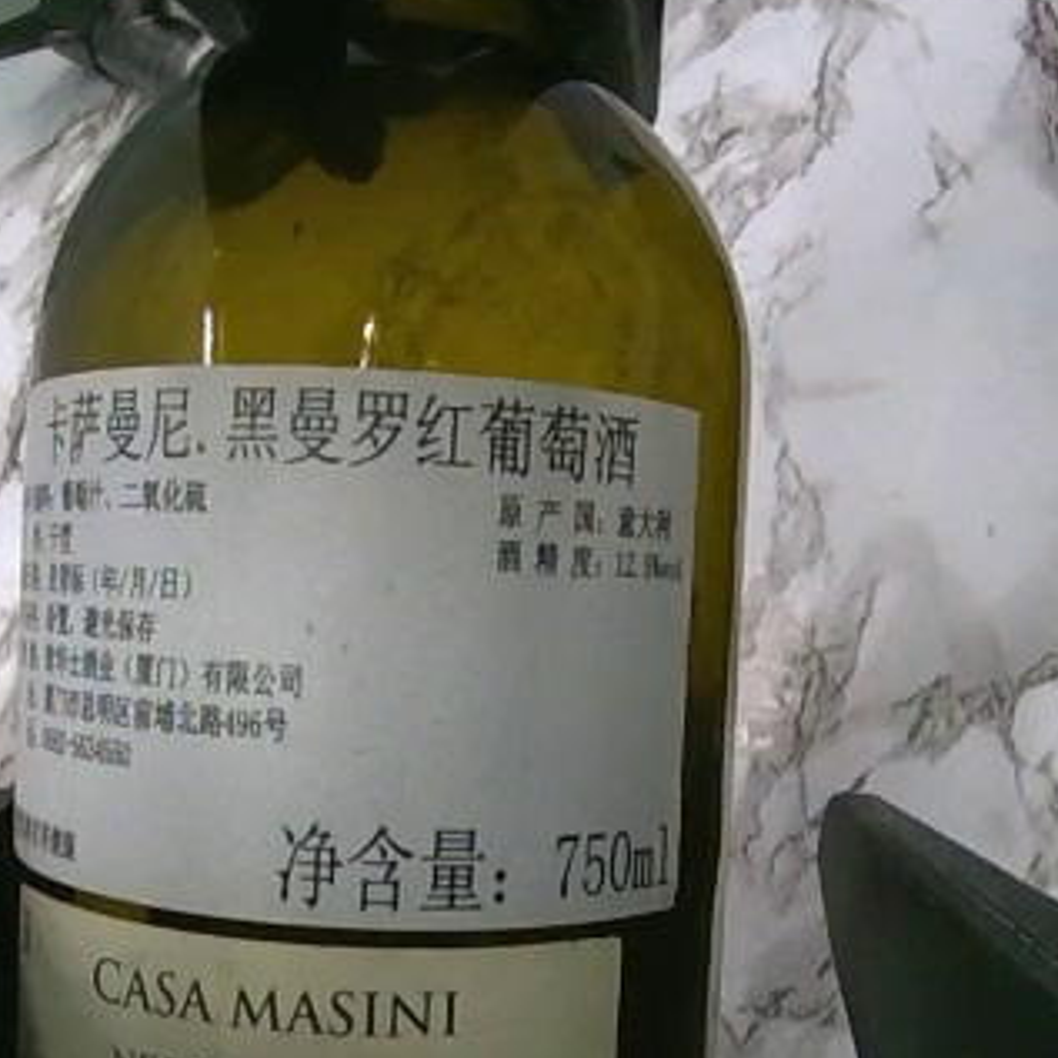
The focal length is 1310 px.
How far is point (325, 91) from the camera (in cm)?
11.7
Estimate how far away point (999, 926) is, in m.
0.102
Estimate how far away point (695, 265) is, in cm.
12.3
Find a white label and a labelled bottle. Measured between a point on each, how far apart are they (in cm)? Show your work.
White label: at (358, 619), depth ≈ 10.6 cm
Labelled bottle: at (382, 442), depth ≈ 10.6 cm
Difference in the image plane ≈ 1.4 cm
Depth difference = 10.6 - 10.6 = 0.0 cm
Distance = √(difference in the image plane² + depth difference²) = √(1.4² + 0.0²) = 1.4 cm
